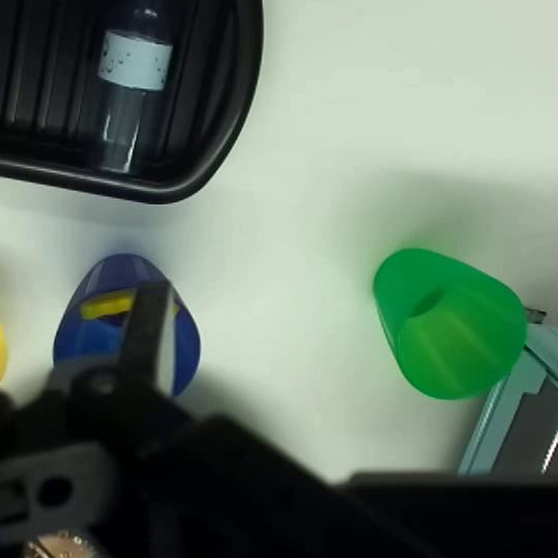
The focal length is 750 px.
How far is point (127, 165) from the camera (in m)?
0.42
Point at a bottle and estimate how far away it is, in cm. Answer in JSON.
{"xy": [138, 36], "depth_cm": 38.8}
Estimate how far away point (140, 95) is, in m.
0.41
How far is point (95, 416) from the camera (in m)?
0.11
